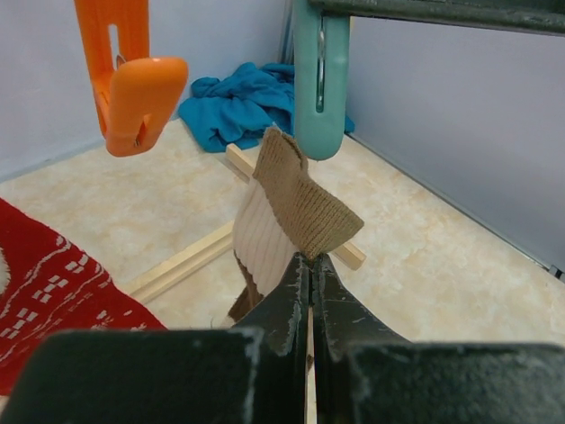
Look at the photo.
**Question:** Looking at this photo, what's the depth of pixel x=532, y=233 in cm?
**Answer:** 62.6cm.

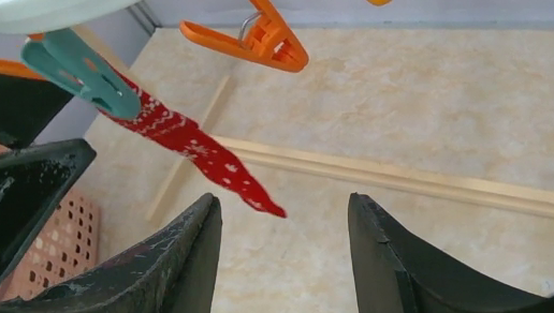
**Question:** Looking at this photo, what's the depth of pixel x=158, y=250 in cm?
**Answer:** 9.8cm.

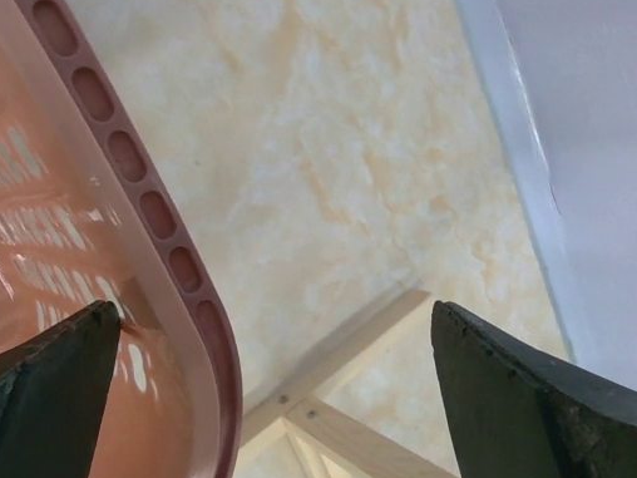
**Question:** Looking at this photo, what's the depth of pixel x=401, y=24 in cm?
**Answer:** 39.6cm.

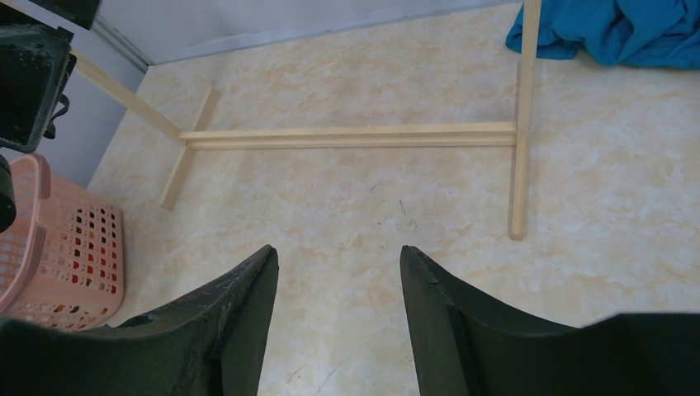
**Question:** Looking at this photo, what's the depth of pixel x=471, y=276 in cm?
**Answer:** 42.3cm.

